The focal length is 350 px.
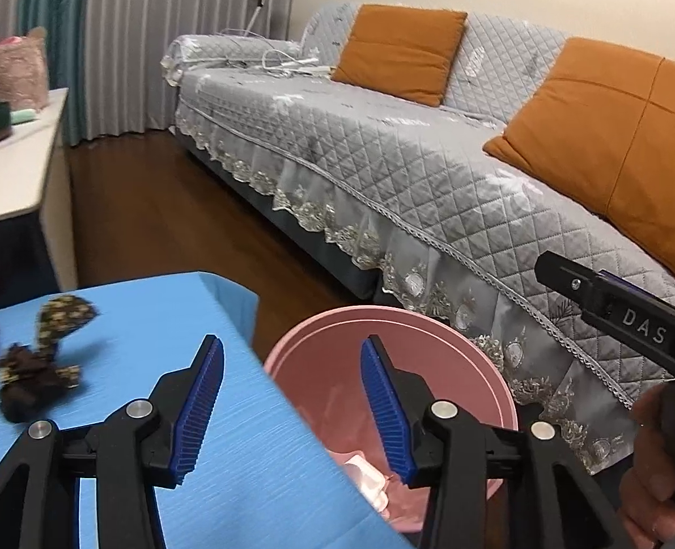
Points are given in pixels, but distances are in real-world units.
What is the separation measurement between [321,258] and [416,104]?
628 millimetres

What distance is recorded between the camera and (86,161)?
1286mm

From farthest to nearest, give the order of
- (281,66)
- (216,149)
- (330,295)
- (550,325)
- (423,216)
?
(281,66), (216,149), (330,295), (423,216), (550,325)

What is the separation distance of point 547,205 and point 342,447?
457 millimetres

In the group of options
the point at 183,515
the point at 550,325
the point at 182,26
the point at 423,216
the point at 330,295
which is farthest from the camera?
the point at 182,26

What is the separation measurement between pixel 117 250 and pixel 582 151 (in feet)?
3.482

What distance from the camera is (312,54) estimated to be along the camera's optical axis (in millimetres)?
1515

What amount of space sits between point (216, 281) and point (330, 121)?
44.1 centimetres

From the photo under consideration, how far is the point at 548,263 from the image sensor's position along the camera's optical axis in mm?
168

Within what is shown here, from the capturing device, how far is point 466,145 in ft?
1.873

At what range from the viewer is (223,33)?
1.679 m

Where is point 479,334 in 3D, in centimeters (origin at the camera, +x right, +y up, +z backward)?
(22.4, -9.5, -51.3)

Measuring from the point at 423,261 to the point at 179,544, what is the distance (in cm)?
51.4

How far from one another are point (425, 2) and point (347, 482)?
5.295 ft

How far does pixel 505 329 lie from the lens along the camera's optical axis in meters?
0.479

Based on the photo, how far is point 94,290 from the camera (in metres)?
0.267

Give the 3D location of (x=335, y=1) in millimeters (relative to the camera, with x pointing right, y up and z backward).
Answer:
(39, 1486, -1495)

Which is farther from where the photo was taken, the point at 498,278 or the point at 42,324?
the point at 498,278

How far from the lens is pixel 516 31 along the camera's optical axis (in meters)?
0.851

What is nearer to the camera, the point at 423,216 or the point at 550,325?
the point at 550,325

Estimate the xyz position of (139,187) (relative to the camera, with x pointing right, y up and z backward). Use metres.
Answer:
(-0.745, 0.327, -1.139)

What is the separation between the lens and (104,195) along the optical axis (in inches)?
41.30

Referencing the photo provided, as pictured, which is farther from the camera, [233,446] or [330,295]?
[330,295]
